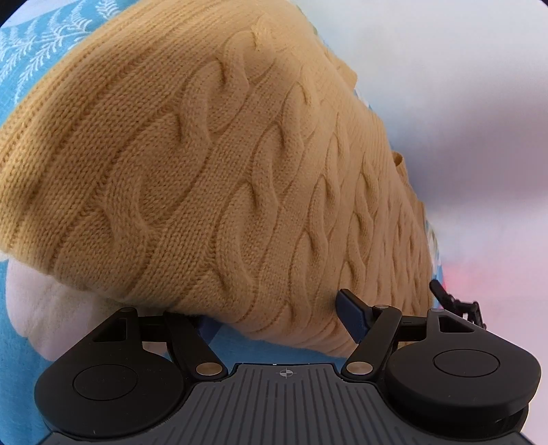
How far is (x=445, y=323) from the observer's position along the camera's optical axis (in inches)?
3.16

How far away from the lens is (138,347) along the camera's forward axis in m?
0.064

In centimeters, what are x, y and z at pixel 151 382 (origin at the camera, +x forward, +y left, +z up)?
(5.1, 3.4, -3.9)

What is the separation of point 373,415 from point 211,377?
0.139 ft

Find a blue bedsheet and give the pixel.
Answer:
(14, 308)

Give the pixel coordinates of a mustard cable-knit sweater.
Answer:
(240, 171)

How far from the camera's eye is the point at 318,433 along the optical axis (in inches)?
1.56

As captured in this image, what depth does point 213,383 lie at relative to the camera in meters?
0.055

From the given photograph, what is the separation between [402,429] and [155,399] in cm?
5.7

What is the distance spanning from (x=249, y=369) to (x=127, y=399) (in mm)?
34

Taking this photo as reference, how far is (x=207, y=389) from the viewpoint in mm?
52

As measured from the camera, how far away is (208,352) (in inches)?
2.71

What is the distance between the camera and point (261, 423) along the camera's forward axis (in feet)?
0.139

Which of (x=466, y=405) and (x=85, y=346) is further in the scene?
(x=85, y=346)

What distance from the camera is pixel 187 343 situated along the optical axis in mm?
72

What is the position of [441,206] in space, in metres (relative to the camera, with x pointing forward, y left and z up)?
(0.517, -0.378, 0.063)
